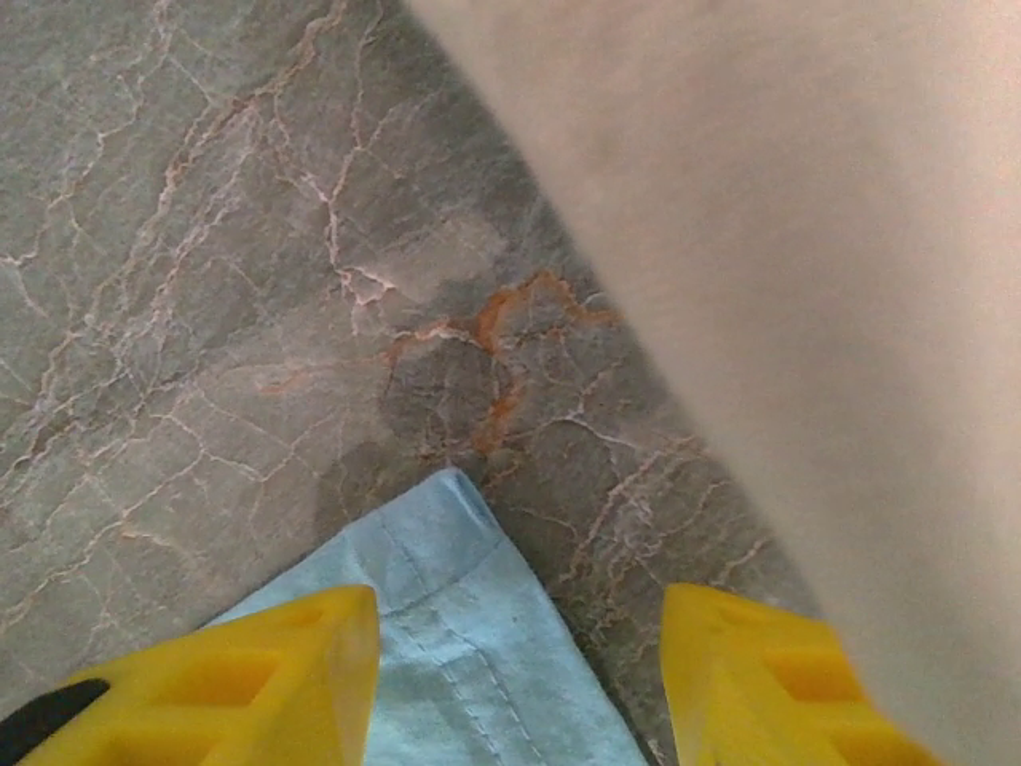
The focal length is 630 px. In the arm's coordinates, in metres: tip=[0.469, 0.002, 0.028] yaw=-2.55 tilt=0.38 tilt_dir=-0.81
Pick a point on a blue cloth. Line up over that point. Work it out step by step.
Blue cloth: at (487, 682)
Where the gripper would land: (522, 593)
Offset right in the image ≈ -0.006 m
Offset up in the image ≈ -0.016 m
Image right, in the arm's axes = (cos(yaw), sin(yaw)) = (cos(-2.55), sin(-2.55)) = (-0.830, -0.558)
Image up, in the arm's axes = (-sin(yaw), cos(yaw)) = (0.558, -0.830)
Move = offset right * image right + offset up * image up = -0.006 * (-0.830, -0.558) + (-0.016) * (0.558, -0.830) = (-0.004, 0.017) m
Target = tip + move = (0.469, 0.002) + (-0.004, 0.017) = (0.465, 0.019) m
Length of the move = sqrt((-0.004)^2 + 0.017^2) = 0.017 m
Lined up before the move (within 0.02 m)? 0.017 < 0.02, so yes
